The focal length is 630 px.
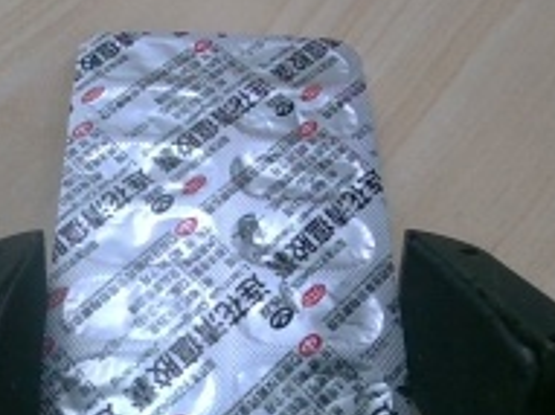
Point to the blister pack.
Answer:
(222,251)

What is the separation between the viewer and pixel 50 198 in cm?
11.5

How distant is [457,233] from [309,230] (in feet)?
0.137

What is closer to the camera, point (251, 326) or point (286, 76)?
point (251, 326)

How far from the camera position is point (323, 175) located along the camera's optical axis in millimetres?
101

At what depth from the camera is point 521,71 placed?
0.491 ft

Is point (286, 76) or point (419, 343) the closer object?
point (419, 343)

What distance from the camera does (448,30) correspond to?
0.500 feet

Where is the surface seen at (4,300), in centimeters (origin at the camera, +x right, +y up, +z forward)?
(-3.3, -1.1, 7.2)

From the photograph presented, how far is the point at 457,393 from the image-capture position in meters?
0.082

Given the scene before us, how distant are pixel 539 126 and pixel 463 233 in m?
0.033

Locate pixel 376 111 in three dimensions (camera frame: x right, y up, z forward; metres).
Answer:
(0.020, 0.020, 0.138)

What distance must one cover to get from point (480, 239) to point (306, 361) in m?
0.053

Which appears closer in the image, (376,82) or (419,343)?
(419,343)

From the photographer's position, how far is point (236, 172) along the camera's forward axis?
0.099 metres

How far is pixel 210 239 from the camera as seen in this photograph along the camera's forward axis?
9.4 centimetres

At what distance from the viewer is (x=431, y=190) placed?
0.430 ft
